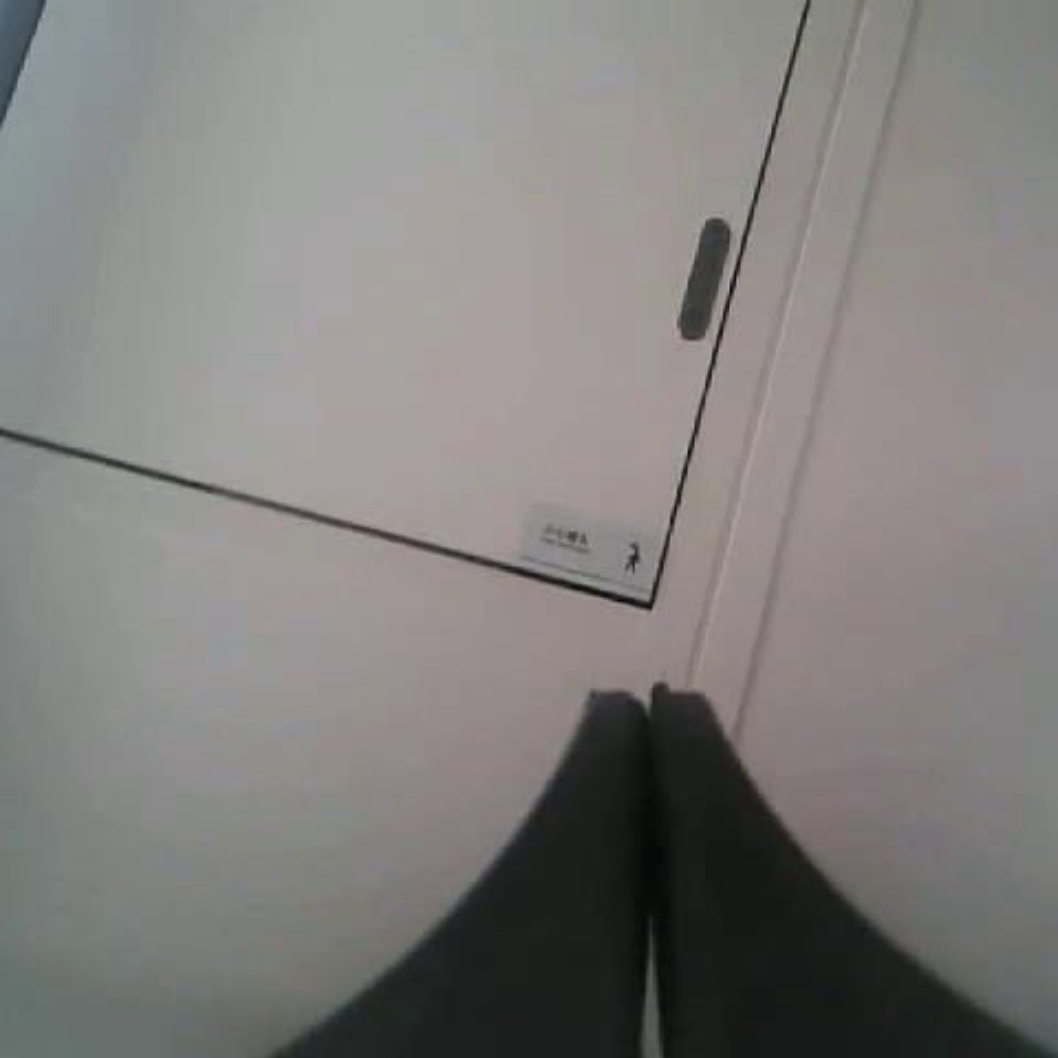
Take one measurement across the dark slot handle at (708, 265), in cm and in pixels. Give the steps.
Real span ≈ 13.0 cm
Edge pixels: (688, 341), (721, 219)
Span in pixels = sqrt((721 - 688)^2 + (341 - 219)^2) = 126 px
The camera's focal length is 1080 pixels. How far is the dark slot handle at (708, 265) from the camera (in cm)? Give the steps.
Distance from the camera = focal length * real span / span in pixels = 1080 * 13.0 / 126 = 111.4 cm
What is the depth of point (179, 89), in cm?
104.4
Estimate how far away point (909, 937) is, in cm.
104.9
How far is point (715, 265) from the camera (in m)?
1.10
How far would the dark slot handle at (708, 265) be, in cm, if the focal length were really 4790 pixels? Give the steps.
Distance from the camera = focal length * real span / span in pixels = 4790 * 13.0 / 126 = 494.2 cm
